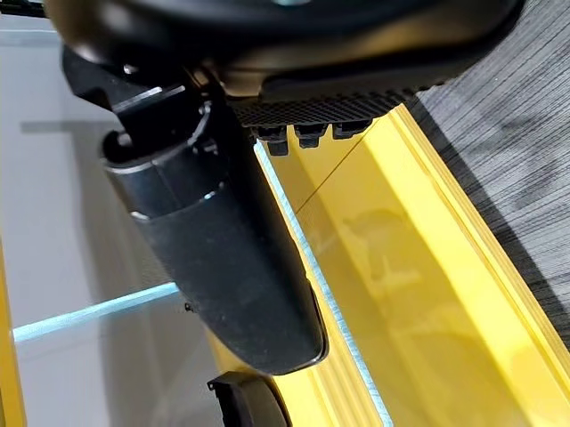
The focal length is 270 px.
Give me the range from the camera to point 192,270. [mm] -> Approximately 71 mm.
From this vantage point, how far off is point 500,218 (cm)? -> Approximately 60.9 cm.
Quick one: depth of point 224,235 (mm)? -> Approximately 66 mm.
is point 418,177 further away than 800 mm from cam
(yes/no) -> No.
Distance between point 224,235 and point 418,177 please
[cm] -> Approximately 57.1 cm.
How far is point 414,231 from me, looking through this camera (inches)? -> Approximately 22.7 in.
